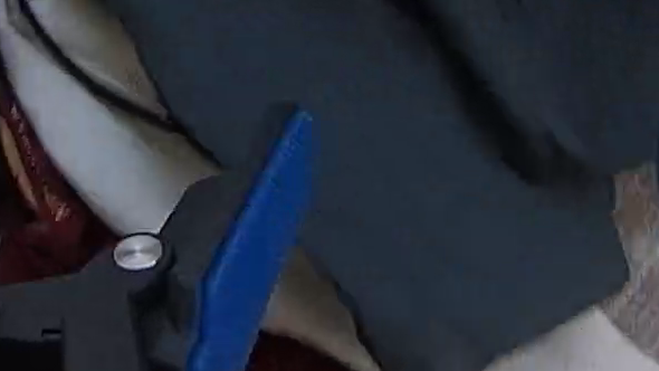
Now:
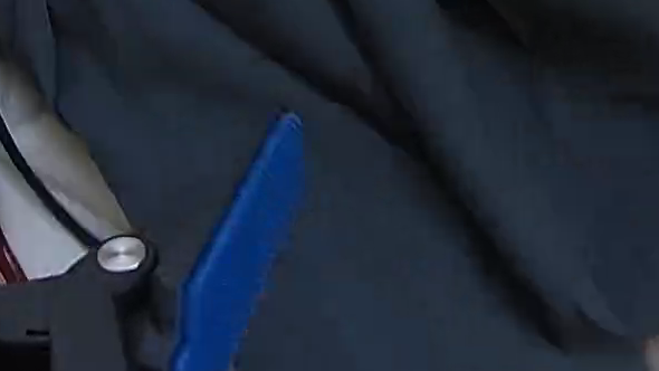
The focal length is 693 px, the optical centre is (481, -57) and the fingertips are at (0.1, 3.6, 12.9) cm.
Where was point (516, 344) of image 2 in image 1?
[492, 172]
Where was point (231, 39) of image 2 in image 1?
out of view
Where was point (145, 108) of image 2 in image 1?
out of view
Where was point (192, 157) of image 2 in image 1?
[207, 3]
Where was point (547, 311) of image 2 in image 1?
[525, 145]
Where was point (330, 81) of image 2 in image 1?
out of view
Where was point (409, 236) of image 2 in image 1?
[399, 72]
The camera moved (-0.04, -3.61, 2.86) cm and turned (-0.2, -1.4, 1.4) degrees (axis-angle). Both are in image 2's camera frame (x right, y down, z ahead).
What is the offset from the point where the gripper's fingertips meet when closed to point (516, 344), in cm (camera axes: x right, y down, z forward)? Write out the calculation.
In image 1: (492, 172)
Lens distortion: too large to triangulate
Depth by eye ≈ 14.1 cm
Right of the camera ≈ 0.8 cm
Down from the camera ≈ 9.3 cm
Offset = (right, down, depth) - fingertips = (0.8, 9.3, 14.1) - (0.1, 3.6, 12.9) = (0.7, 5.7, 1.2) cm
Would the fingertips close on that exact spot? no
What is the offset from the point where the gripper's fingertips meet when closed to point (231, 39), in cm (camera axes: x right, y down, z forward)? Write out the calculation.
In image 1: out of view, so can't triangulate
Depth by eye ≈ 17.0 cm
Right of the camera ≈ -6.5 cm
Down from the camera ≈ 2.5 cm
Offset = (right, down, depth) - fingertips = (-6.5, 2.5, 17.0) - (0.1, 3.6, 12.9) = (-6.6, -1.1, 4.1) cm
Would the fingertips close on that exact spot? no
